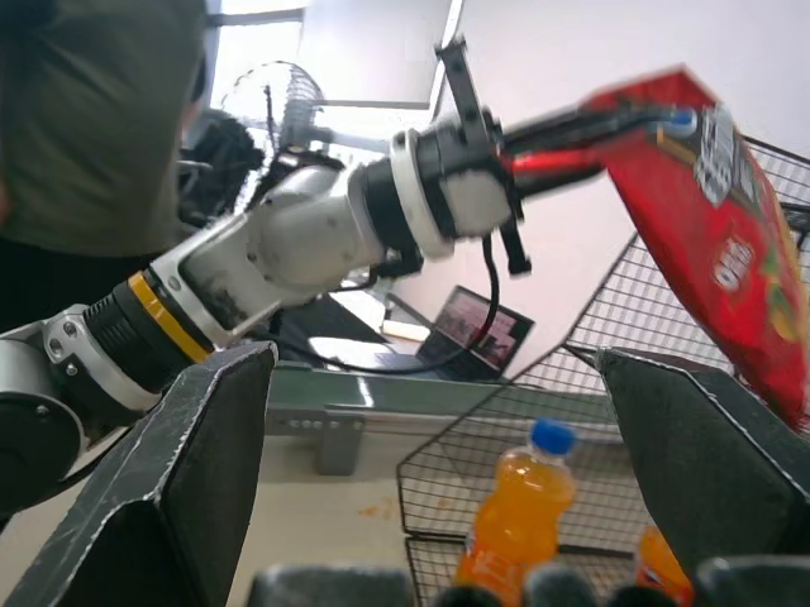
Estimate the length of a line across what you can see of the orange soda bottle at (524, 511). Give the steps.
Physical size ≈ 4.9 cm
Edges: (488, 497), (556, 524)
Apparent size = √((556 - 488)² + (524 - 497)²) = 73 px
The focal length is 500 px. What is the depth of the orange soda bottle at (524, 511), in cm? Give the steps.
Depth = focal length · physical size / apparent size = 500 · 4.9 / 73 = 33.6 cm
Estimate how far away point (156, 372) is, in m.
0.247
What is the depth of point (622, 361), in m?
0.095
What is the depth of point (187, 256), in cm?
25.3
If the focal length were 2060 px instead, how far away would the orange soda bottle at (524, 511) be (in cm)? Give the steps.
Depth = focal length · physical size / apparent size = 2060 · 4.9 / 73 = 138.3 cm
